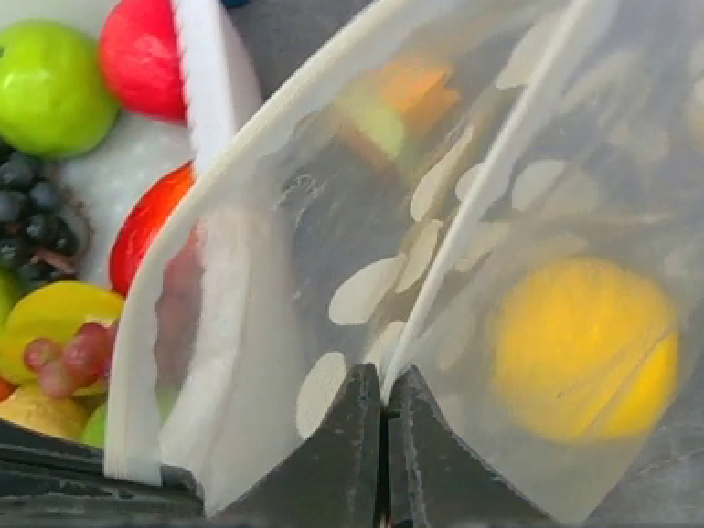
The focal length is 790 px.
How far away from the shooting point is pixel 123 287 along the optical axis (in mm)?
421

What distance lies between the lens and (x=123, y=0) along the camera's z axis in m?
0.445

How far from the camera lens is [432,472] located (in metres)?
0.092

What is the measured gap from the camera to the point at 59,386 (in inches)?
14.58

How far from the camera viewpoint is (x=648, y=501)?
0.344 meters

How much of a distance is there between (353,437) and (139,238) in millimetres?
336

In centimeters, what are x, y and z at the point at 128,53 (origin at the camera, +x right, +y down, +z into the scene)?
(-11.9, -11.2, 43.5)

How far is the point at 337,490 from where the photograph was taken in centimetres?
8.6

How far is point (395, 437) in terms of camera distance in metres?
0.107

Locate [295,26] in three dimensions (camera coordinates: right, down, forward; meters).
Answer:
(-0.034, -0.147, 0.497)

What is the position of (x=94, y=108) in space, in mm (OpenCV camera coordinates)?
(-149, -90, 471)

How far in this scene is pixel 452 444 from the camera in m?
0.102

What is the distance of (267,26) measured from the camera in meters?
0.504
